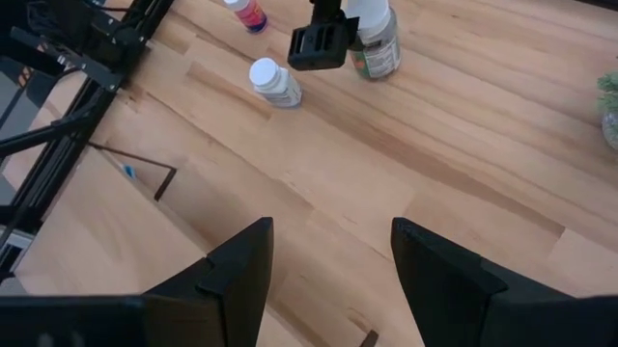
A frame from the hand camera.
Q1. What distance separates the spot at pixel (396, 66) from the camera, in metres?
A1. 0.42

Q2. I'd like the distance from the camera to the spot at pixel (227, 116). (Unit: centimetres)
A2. 52

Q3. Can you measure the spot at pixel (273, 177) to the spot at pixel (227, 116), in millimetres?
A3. 140

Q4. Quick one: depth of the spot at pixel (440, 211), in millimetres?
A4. 385

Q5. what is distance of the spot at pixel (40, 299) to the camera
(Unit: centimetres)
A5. 4

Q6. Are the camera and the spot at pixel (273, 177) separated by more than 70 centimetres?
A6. no

